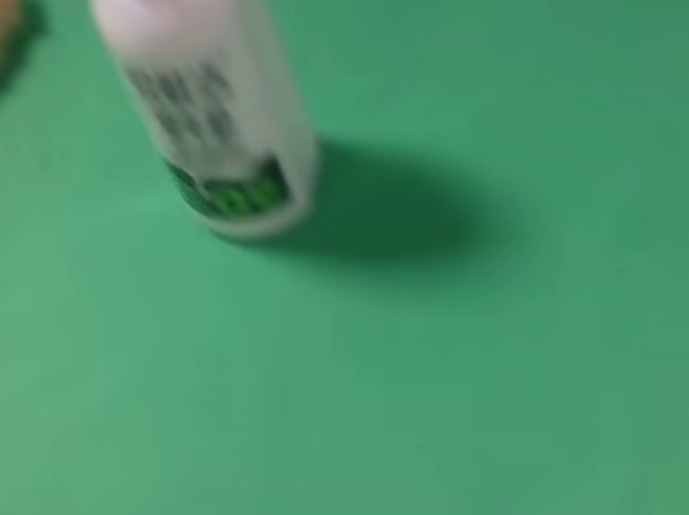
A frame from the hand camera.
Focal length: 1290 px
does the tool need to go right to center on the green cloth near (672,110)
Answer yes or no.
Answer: yes
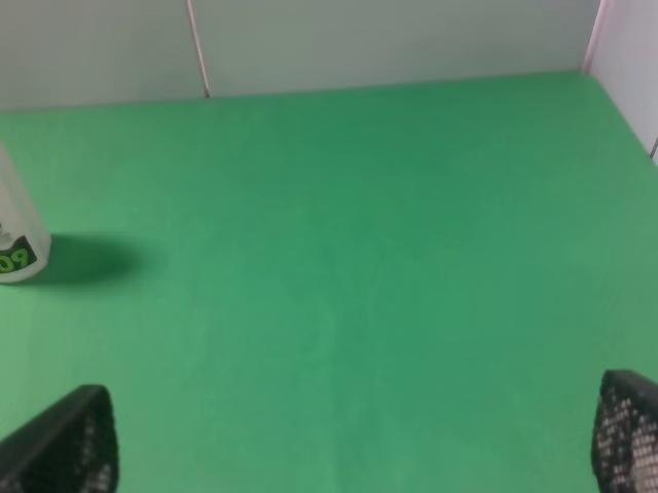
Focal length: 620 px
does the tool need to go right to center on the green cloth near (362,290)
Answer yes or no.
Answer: yes
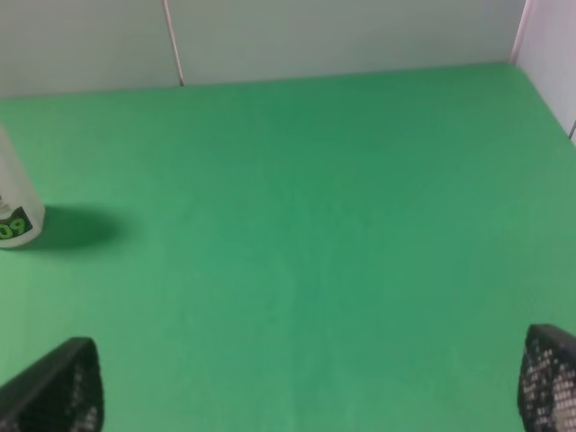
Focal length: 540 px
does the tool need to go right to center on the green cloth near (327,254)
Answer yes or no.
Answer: yes
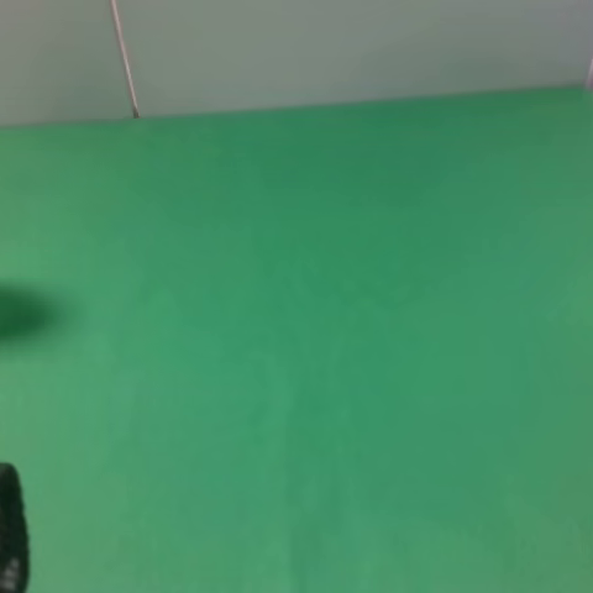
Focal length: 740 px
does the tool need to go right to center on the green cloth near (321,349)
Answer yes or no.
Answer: yes
